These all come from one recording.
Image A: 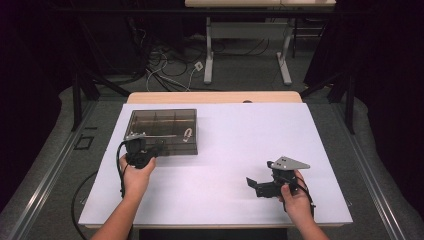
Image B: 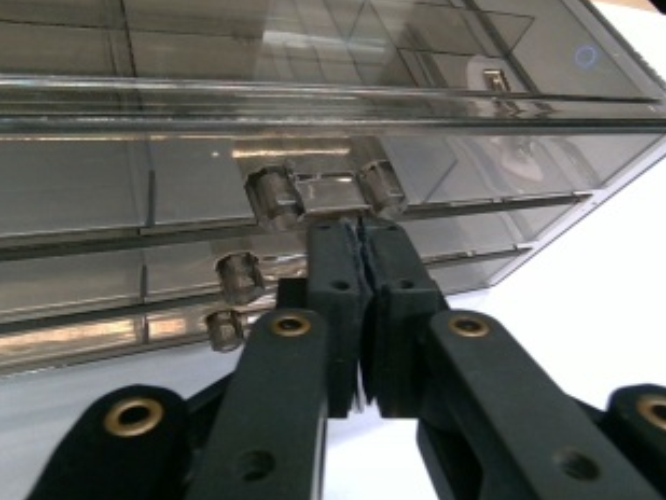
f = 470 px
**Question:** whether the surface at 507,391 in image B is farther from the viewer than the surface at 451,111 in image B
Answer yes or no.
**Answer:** No.

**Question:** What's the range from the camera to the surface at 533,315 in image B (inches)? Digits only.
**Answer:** 8.6

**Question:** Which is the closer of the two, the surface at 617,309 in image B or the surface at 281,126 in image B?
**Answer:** surface at 281,126 in image B

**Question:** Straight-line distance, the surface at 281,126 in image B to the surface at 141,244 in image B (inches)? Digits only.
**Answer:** 1.7

